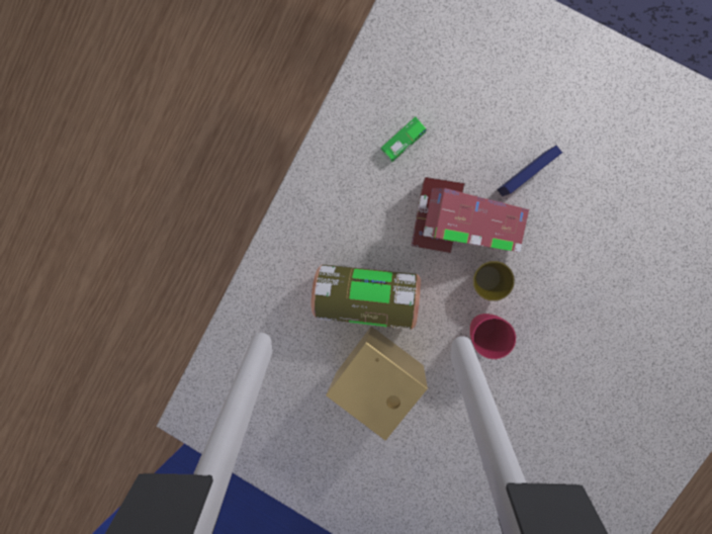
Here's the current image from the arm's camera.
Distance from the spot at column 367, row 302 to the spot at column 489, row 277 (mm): 159
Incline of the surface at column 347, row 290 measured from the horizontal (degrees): 18
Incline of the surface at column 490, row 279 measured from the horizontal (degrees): 0
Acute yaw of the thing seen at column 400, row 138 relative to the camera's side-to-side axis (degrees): 41
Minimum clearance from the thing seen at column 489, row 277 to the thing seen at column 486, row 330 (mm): 15
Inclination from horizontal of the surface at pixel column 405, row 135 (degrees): 0
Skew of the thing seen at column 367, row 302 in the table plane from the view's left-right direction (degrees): 5
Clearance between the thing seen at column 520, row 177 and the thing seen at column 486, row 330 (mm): 137
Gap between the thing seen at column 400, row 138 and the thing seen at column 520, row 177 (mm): 109
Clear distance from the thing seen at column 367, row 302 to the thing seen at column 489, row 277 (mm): 60
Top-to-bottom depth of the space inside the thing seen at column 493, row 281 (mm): 30
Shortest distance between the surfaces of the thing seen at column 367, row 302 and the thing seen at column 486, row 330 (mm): 61
